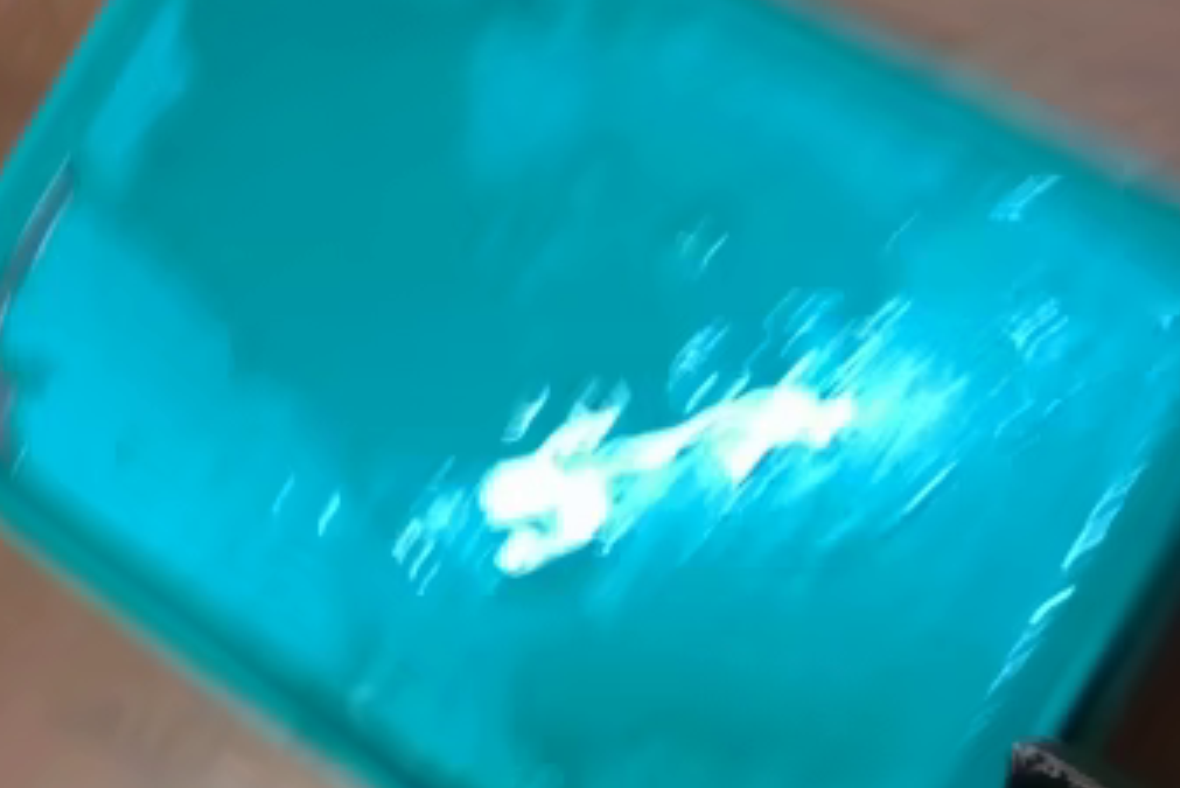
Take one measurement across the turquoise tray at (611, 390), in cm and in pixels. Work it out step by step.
Actual span ≈ 41.4 cm
Opposite edges: (76, 59), (1077, 696)
Span in pixels = sqrt((1077 - 76)^2 + (696 - 59)^2) = 1186 px
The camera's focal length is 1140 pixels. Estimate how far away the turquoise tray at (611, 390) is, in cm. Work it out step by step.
Distance from the camera = focal length * actual span / span in pixels = 1140 * 41.4 / 1186 = 39.8 cm
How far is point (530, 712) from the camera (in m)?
0.384
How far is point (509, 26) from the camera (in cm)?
41.8
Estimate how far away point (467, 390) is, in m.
0.401
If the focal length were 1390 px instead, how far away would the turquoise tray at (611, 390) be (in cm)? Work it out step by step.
Distance from the camera = focal length * actual span / span in pixels = 1390 * 41.4 / 1186 = 48.5 cm
